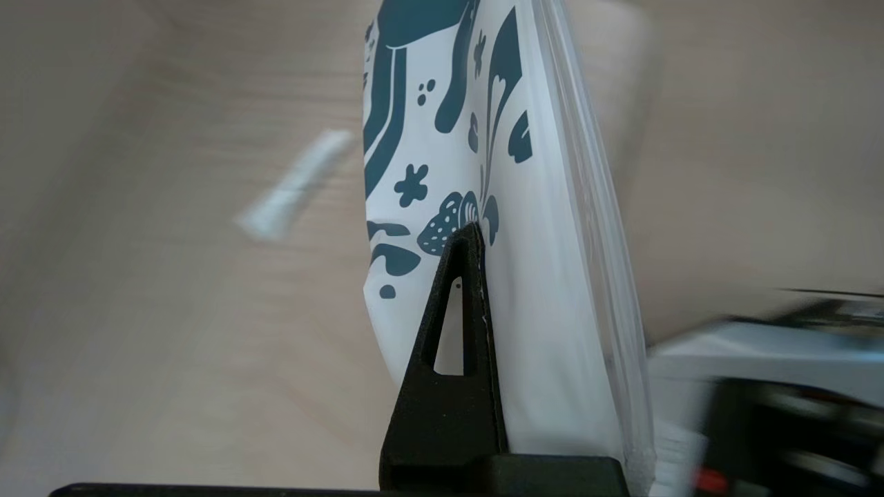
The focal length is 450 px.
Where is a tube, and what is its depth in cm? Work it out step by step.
Position in the image: (293, 190)
Edges: (250, 237), (354, 134)
Size in the image = sqrt((354 - 250)**2 + (237 - 134)**2) = 146 px
Real size ~ 8.3 cm
Distance = focal length * real size / size in the image = 450 * 8.3 / 146 = 25.6 cm
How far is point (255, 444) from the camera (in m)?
0.203
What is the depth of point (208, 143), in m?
0.295
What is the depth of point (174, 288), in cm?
25.6
